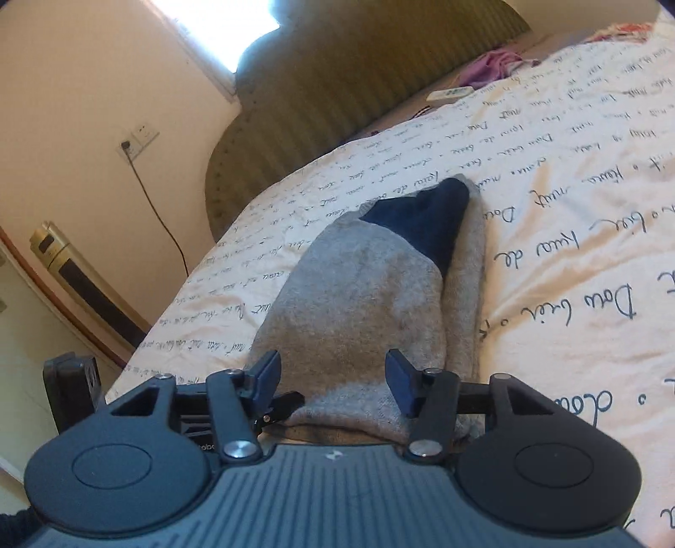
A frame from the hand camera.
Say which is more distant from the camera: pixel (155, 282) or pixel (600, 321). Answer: pixel (155, 282)
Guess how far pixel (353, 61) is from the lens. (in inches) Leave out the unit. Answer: 39.9
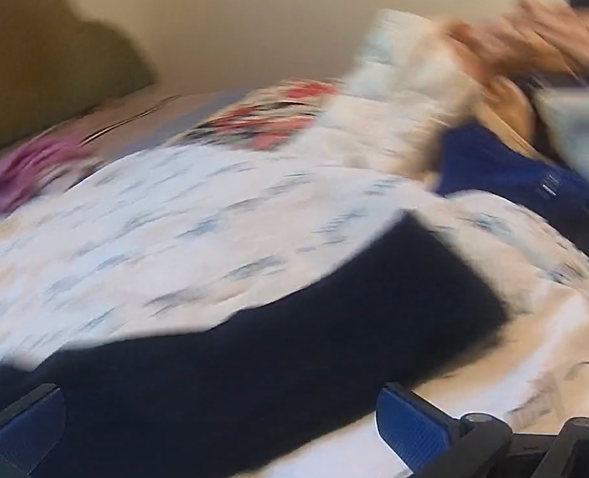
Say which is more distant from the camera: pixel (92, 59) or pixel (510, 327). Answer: pixel (92, 59)
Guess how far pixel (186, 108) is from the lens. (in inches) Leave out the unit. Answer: 50.4
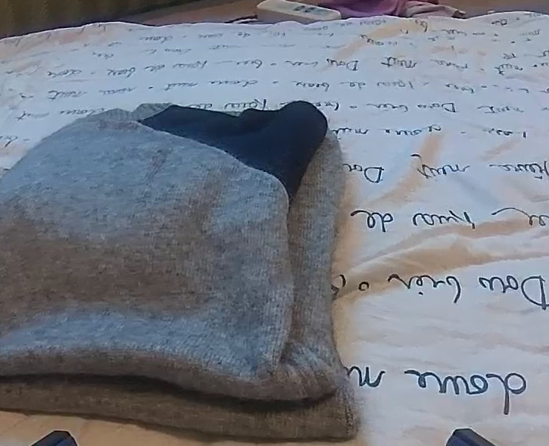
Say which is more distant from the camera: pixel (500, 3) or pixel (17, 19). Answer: pixel (500, 3)
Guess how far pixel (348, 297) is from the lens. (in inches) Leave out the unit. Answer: 10.0
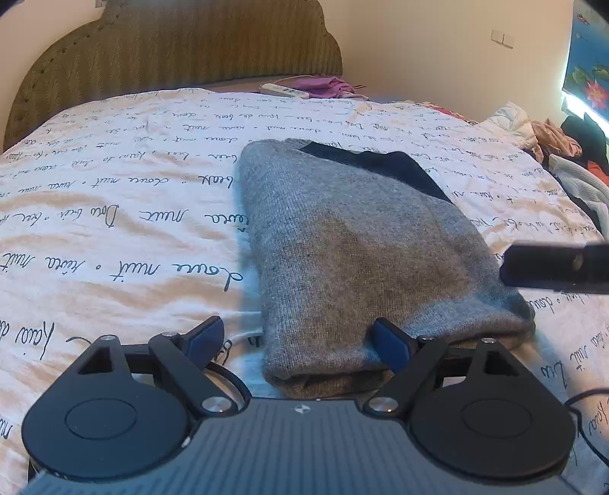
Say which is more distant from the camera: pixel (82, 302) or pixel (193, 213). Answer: pixel (193, 213)
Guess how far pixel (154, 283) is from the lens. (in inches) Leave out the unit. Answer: 6.4
